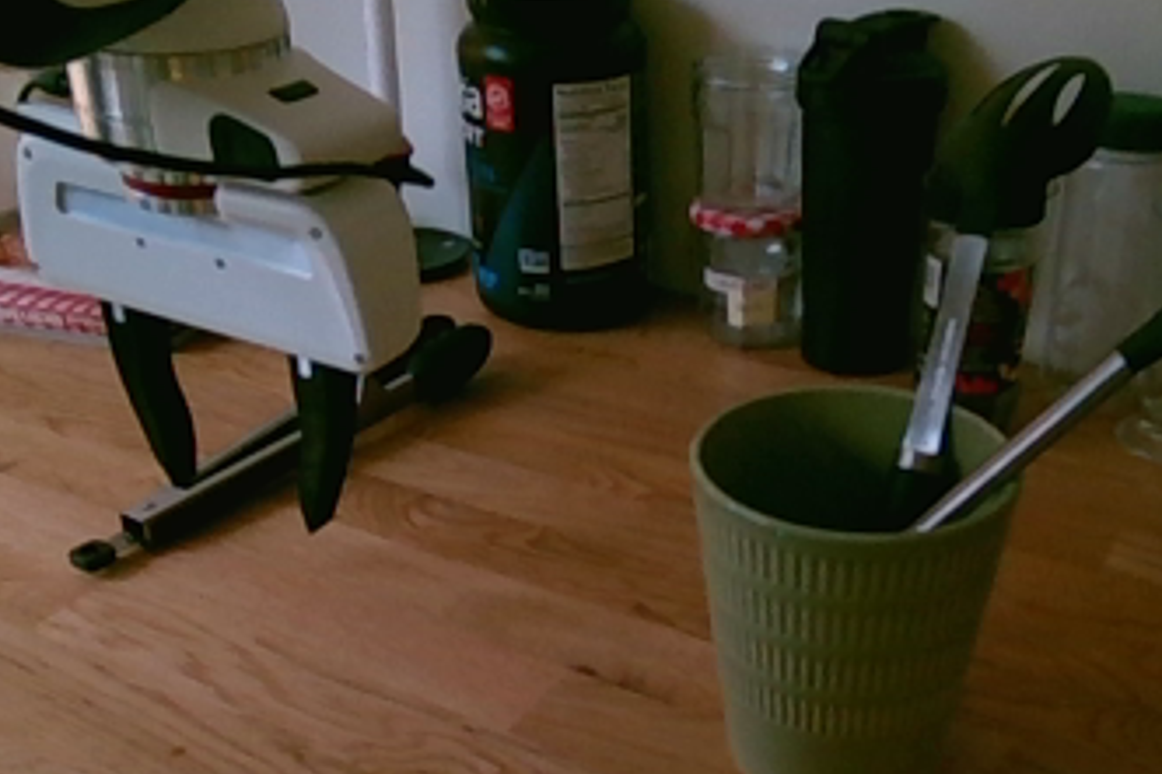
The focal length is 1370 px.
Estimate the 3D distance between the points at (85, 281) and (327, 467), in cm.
13.6
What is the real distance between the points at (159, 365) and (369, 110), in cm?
17.8
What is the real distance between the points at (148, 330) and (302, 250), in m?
0.124
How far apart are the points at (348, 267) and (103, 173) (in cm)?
13.3
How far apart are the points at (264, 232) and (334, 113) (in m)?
0.059
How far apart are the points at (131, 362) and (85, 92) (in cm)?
14.7
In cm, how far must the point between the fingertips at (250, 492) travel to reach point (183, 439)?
4.4
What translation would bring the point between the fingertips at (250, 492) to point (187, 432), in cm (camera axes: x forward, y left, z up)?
0.8, 3.3, 3.0
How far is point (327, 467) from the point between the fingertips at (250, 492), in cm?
5.9
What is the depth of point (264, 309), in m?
0.579
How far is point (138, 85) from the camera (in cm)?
52.3
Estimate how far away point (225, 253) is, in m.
0.575
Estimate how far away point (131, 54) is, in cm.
51.7
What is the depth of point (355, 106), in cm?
55.1
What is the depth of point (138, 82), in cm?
52.2
